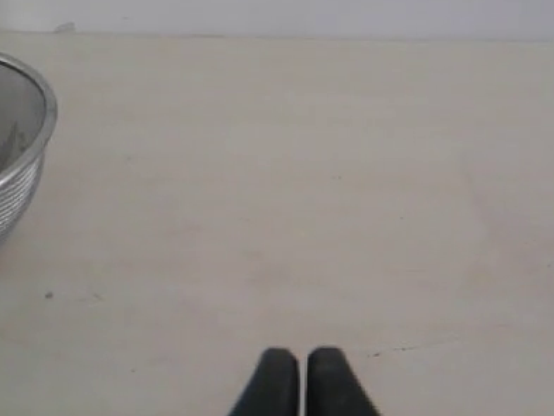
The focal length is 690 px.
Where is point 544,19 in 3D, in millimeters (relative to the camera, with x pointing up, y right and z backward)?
(169, 239, -613)

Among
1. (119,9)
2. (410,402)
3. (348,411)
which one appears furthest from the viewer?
(119,9)

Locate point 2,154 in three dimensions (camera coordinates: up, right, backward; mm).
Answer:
(31, -160, -419)

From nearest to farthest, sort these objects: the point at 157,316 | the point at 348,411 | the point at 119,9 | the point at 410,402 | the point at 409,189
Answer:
the point at 348,411 → the point at 410,402 → the point at 157,316 → the point at 409,189 → the point at 119,9

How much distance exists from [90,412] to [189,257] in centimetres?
10.7

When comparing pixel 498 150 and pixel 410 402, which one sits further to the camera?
pixel 498 150

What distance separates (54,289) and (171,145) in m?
0.15

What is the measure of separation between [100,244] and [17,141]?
78 millimetres

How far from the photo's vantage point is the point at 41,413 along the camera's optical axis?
30.1cm

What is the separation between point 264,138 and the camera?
0.49m

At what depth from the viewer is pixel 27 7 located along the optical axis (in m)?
0.65

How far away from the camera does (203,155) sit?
1.551ft

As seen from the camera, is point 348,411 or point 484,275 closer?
point 348,411

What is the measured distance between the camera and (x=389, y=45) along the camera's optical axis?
0.62 meters

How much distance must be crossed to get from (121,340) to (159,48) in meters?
0.35

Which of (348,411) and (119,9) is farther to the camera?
(119,9)

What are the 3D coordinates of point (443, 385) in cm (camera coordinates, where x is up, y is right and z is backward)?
(-7.9, 7.4, -30.6)

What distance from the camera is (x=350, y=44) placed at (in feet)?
2.05

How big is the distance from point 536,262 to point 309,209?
133 mm

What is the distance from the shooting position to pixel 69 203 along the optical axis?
16.94 inches

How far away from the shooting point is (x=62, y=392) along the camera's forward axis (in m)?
0.31

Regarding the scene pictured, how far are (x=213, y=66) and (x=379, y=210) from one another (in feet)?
0.80

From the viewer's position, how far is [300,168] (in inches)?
17.97
